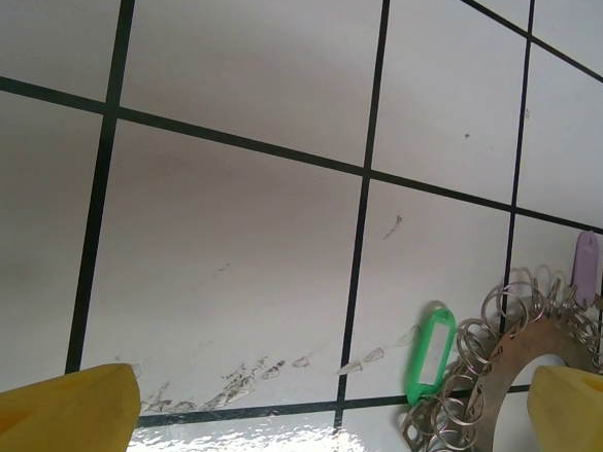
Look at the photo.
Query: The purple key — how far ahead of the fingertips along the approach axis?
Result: 0.160m.
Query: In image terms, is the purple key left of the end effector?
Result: Nope.
